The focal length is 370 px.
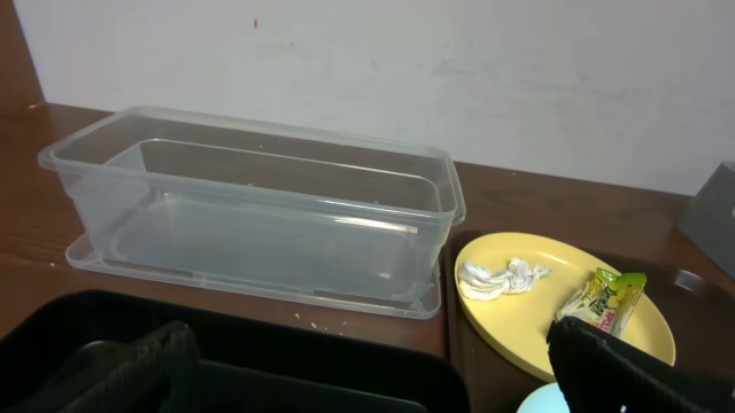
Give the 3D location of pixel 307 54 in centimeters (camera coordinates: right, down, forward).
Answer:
(-9.2, -22.1, 53.8)

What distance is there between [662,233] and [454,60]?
1.219 ft

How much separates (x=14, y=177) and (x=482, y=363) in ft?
1.728

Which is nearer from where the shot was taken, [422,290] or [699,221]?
[422,290]

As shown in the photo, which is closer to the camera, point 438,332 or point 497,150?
point 438,332

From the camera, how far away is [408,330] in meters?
0.304

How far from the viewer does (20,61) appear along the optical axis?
1.821ft

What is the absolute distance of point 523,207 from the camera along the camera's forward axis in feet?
1.682

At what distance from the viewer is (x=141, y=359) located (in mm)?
74

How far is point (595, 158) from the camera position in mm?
595

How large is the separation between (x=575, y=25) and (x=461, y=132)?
20.6cm

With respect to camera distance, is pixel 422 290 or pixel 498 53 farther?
pixel 498 53

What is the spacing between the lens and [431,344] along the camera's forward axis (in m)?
0.296

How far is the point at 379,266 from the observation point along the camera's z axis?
12.09 inches

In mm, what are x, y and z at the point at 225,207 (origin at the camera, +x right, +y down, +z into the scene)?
(-109, 0, 281)

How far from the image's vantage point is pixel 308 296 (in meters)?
0.315

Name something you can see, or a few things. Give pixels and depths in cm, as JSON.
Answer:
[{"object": "white tissue", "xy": [503, 277], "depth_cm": 34.9}, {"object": "white wall", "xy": [379, 69], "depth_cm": 54.4}]

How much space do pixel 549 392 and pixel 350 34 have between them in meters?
0.483
